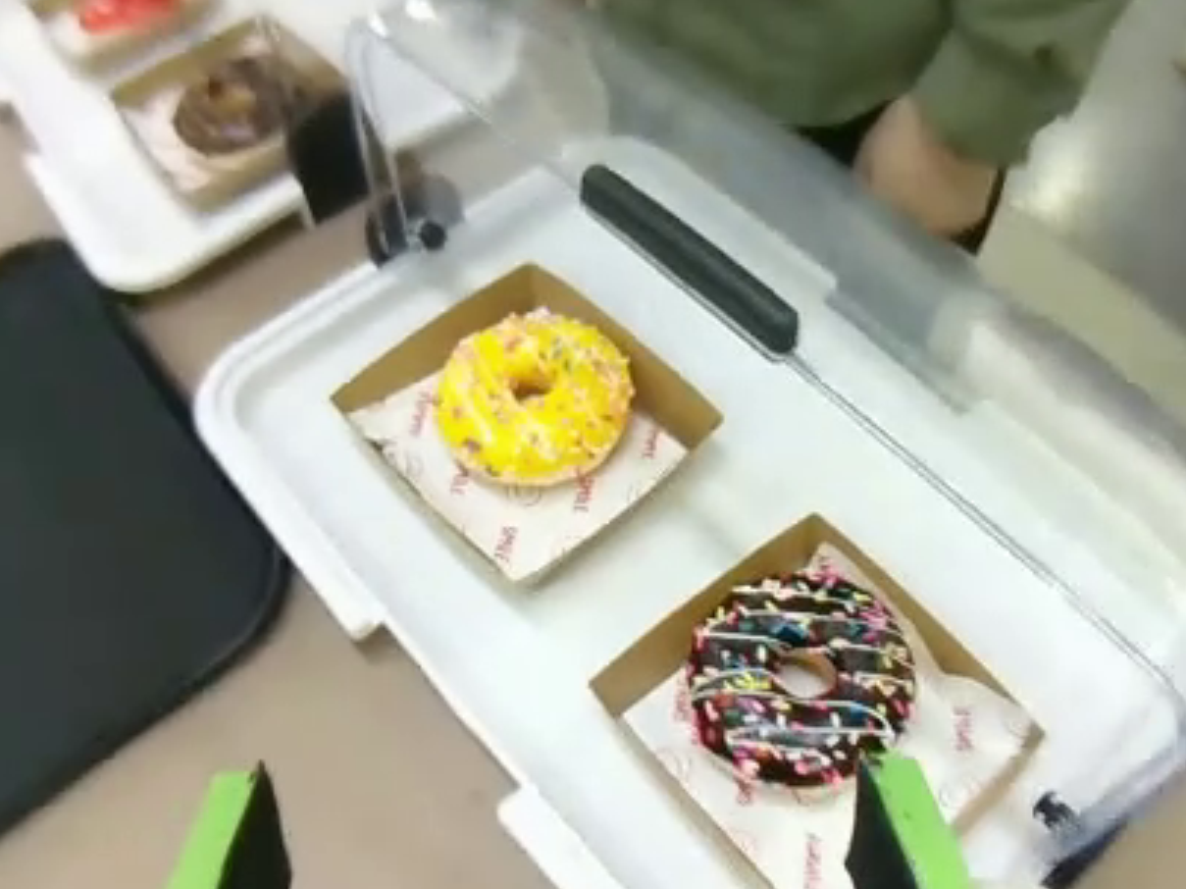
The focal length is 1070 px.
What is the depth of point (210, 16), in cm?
71.9
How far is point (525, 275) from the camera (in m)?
0.54
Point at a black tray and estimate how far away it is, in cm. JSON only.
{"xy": [27, 563], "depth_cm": 48.3}
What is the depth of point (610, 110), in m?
0.38
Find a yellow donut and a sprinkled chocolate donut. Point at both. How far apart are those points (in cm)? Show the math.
Yellow donut: pixel (537, 387), depth ≈ 50.6 cm
Sprinkled chocolate donut: pixel (813, 619), depth ≈ 41.8 cm
Difference across the image ≈ 15.3 cm
Depth difference = 50.6 - 41.8 = 8.8 cm
Straight-line distance = √(difference across the image² + depth difference²) = √(15.3² + 8.8²) = 17.7 cm
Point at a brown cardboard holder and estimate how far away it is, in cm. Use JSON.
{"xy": [669, 398], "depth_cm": 49.8}
